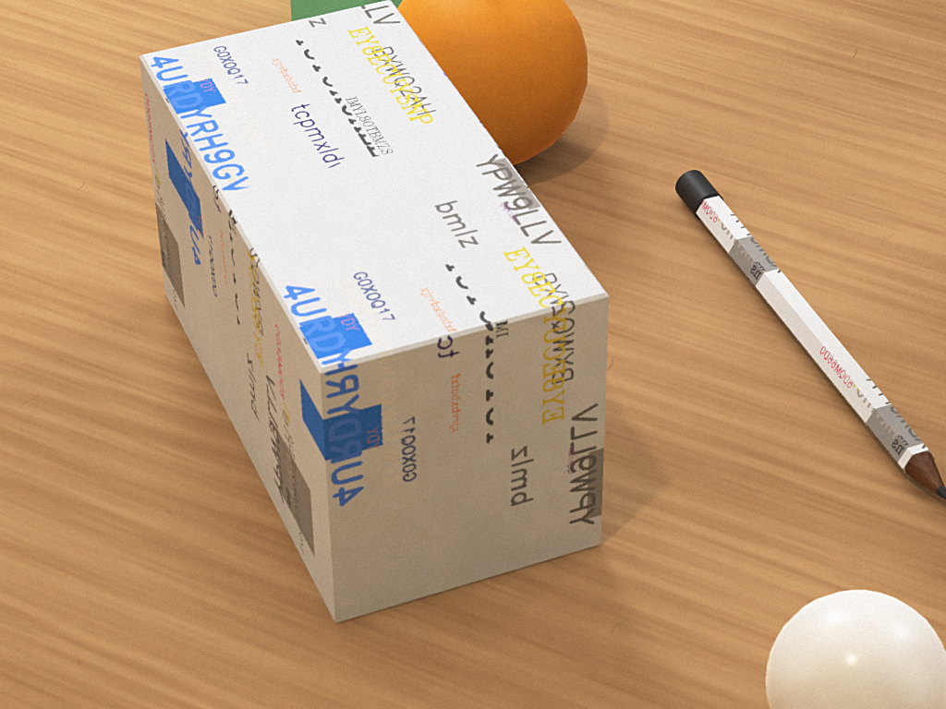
Query: Range to the pencil located at (811, 331)?
Result: 65.4 centimeters.
Query: In this image, is the box located at (378, 306) over 30 centimeters away from the camera? (yes/no)
Result: Yes.
Query: Could you figure out which of the spot at pixel (367, 210) and the spot at pixel (655, 82) is farther away?
Result: The spot at pixel (655, 82).
Query: If I'm looking through this camera, how far away is the spot at pixel (235, 308)?
Result: 60.1 centimeters.
